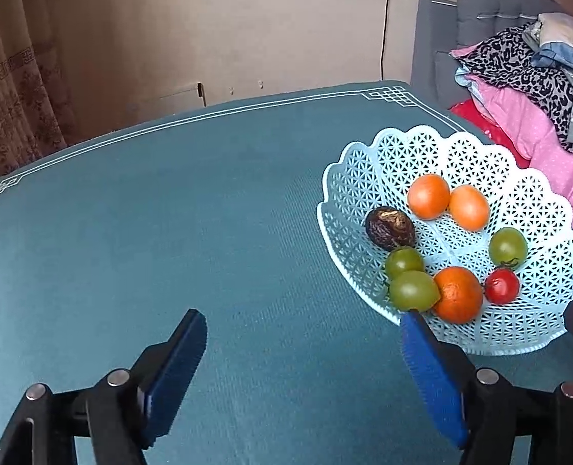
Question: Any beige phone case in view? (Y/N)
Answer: N.

Question: Find the depth of the teal tablecloth at <150, 230>. I need it in centimeters. Number only. Write "can't see it" for anything that's not in the picture.
Answer: 26.6

Question: Where in the image do you see a light blue lattice basket, and how far from the camera (in centimeters)? Write "can't see it" for anything that's not in the picture.
Answer: <544, 226>, 20.5 centimetres

Question: Check: the red tomato nearer than 9 centimetres to camera? (Y/N)
Write "can't see it" for anything that's not in the picture.
Answer: N.

Question: depth of the tangerine at <459, 296>
I need it in centimeters. Number only. Write "can't see it" for anything that's not in the picture.
Answer: 17.2

